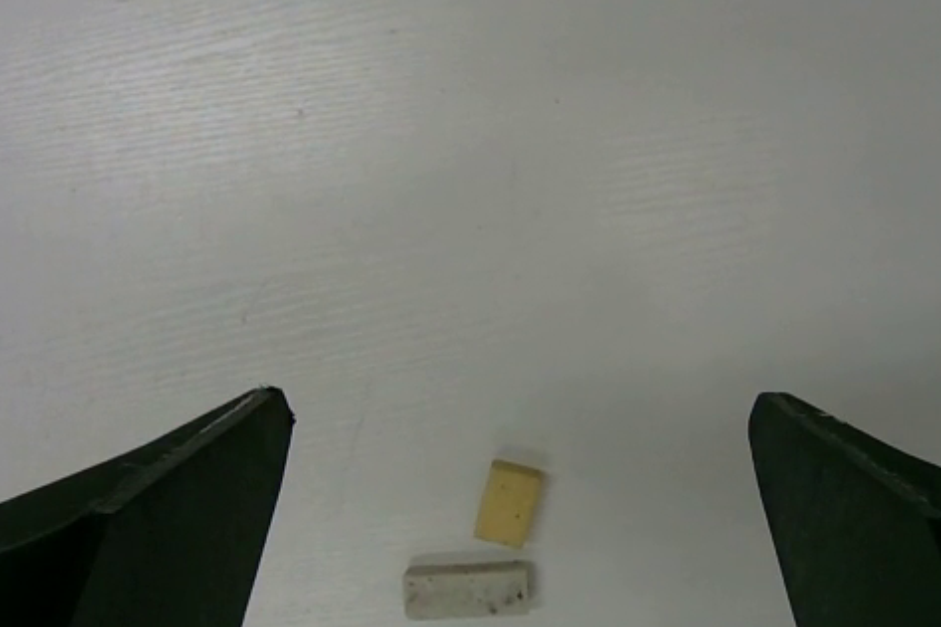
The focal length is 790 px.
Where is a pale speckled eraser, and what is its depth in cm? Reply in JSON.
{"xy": [492, 590], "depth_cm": 33.3}
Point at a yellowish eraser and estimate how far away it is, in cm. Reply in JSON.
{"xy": [510, 500], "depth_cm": 32.8}
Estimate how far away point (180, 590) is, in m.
0.11
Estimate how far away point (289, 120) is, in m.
0.32
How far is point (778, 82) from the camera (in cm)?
31.5
